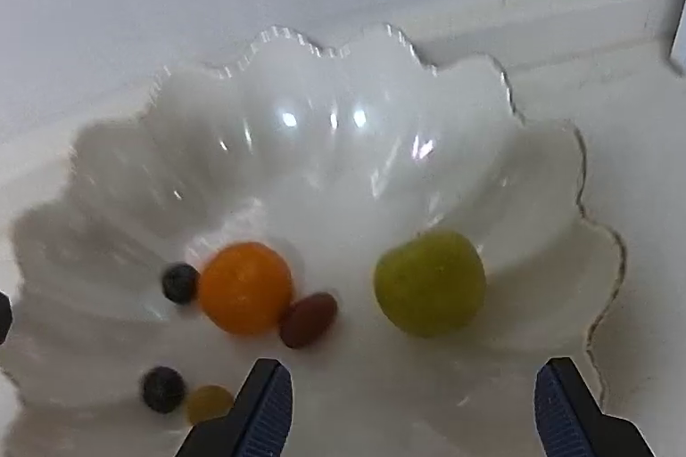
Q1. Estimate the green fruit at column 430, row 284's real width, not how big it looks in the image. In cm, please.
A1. 4.8 centimetres

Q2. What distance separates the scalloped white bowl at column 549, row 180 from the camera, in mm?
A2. 239 millimetres

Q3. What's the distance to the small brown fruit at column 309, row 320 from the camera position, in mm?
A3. 247 millimetres

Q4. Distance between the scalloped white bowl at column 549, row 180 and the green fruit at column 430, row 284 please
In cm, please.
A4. 7.1 centimetres

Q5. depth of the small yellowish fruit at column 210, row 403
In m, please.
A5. 0.221 metres

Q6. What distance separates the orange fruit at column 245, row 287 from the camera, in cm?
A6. 23.8 centimetres

